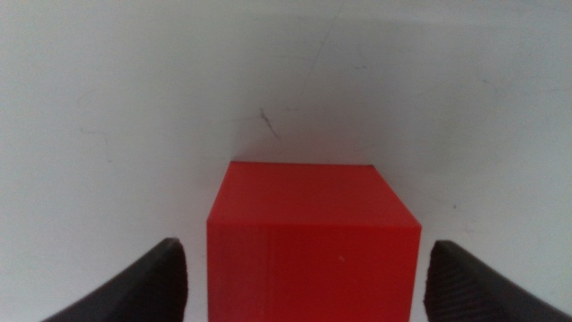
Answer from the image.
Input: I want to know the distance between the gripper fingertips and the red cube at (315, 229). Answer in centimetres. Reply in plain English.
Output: The gap between the jaw tips and the red cube at (315, 229) is about 3cm.
